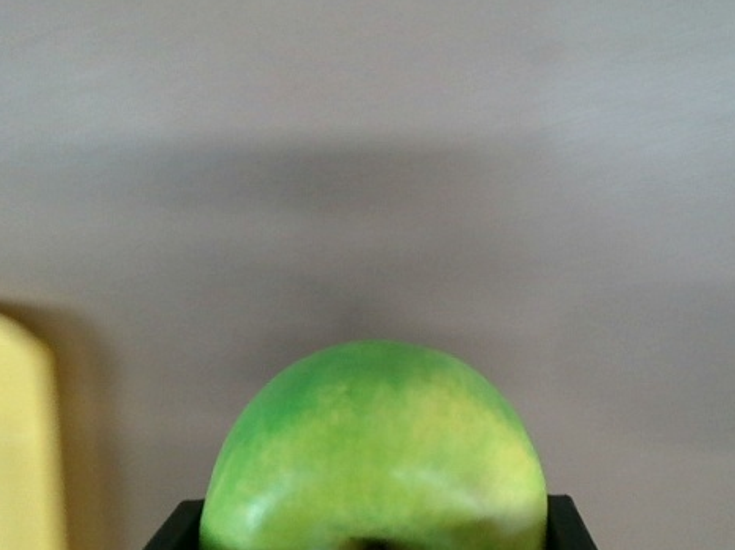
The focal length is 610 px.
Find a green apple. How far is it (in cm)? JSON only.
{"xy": [373, 528], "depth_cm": 11.9}
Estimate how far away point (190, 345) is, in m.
0.33
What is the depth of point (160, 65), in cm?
28.9
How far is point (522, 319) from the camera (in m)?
0.29
